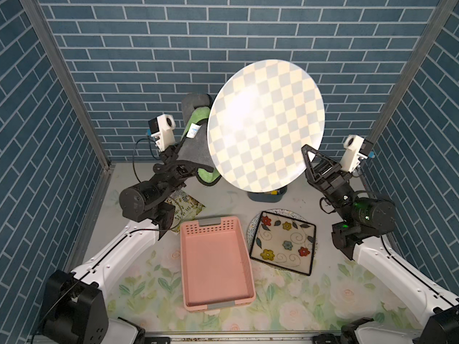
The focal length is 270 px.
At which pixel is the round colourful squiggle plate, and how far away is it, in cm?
(252, 229), 100.1 cm
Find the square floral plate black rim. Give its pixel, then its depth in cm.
(288, 243), 95.7 cm
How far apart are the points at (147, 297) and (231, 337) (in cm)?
28.8
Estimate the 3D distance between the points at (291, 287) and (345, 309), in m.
0.172
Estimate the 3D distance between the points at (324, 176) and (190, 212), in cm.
61.1
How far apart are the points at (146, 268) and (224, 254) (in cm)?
27.4
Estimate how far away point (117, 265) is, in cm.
47.5
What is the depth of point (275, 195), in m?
1.080
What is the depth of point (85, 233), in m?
1.023
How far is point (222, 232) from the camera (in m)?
0.984
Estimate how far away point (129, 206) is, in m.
0.506
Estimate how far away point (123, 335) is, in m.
0.599
